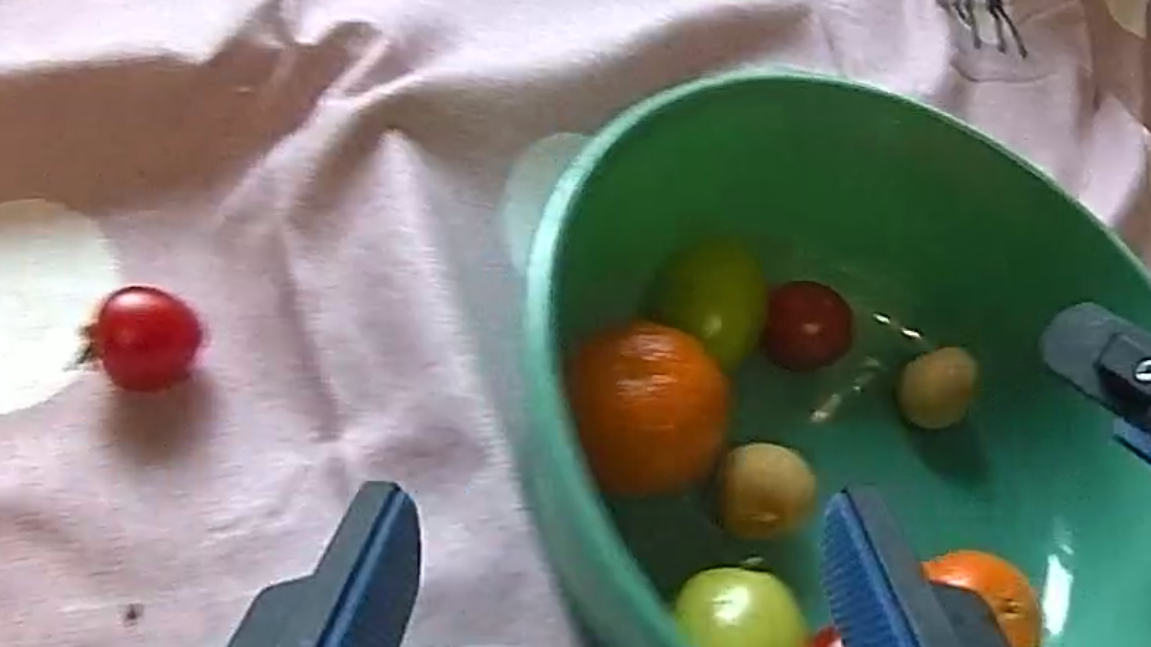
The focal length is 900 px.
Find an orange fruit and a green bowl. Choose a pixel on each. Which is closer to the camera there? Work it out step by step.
Orange fruit: pixel (648, 394), depth: about 20.9 cm
Green bowl: pixel (862, 188), depth: about 26.8 cm
Depths: 20.9 < 26.8
Closer to the camera: orange fruit
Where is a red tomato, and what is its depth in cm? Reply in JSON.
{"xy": [143, 334], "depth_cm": 19.4}
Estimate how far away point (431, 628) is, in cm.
17.5
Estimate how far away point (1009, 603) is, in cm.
20.3
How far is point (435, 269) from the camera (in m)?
0.220
